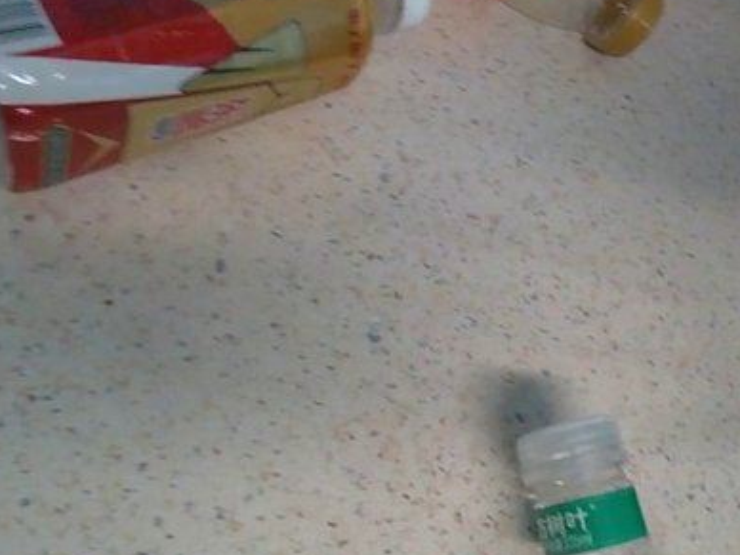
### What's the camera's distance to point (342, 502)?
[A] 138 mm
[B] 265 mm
[B]

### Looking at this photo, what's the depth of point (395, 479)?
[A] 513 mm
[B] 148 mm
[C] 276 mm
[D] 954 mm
[C]

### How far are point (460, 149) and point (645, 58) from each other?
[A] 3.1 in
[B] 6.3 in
[B]

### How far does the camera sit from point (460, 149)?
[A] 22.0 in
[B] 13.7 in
[B]

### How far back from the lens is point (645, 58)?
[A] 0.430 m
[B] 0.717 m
[A]

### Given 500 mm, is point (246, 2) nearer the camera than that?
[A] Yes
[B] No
[A]

